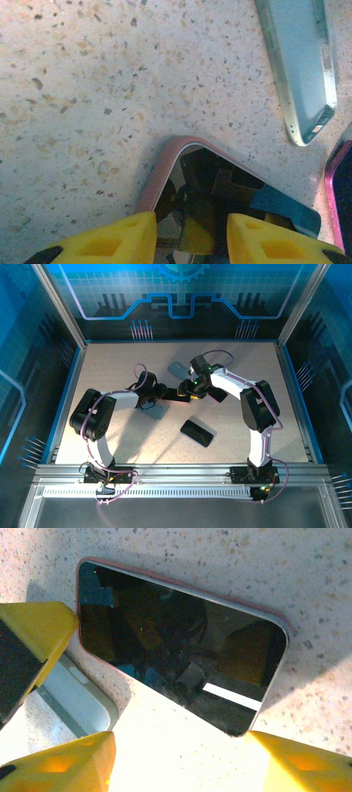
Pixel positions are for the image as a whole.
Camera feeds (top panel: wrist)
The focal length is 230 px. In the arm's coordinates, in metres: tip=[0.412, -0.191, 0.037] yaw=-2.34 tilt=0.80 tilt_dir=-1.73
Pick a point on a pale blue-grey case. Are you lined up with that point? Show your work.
Pale blue-grey case: at (301, 64)
Spot straight below the gripper: (173, 216)
Error right in the image ≈ 0.127 m
Error up in the image ≈ 0.090 m
Image right, in the arm's axes = (cos(yaw), sin(yaw)) = (cos(-2.34), sin(-2.34)) = (-0.696, -0.718)
Image up, in the arm's axes = (-sin(yaw), cos(yaw)) = (0.718, -0.696)
Move = error right × image right + error up × image up = 0.127 × (-0.696, -0.718) + 0.090 × (0.718, -0.696) = (-0.024, -0.154) m
New position = tip + move = (0.412, -0.191) + (-0.024, -0.154) = (0.388, -0.345) m
Length of the move = √((-0.024)² + (-0.154)²) = 0.156 m
Lined up (within 0.02 m)? 0.156 ≥ 0.02, so no
